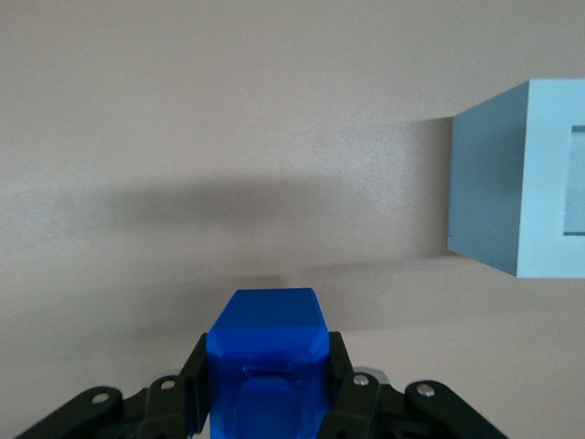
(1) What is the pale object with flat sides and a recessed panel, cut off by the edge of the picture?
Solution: It is a light blue box-like object.
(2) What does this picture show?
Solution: A bright blue piece between black jointed parts sits at the bottom edge, with a pale blue box-like object at the right on a plain light surface.
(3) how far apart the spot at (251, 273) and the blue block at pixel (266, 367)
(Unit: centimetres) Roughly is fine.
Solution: approx. 12 cm
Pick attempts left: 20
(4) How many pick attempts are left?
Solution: 20 attempts
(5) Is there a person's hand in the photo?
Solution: No, there isn't.
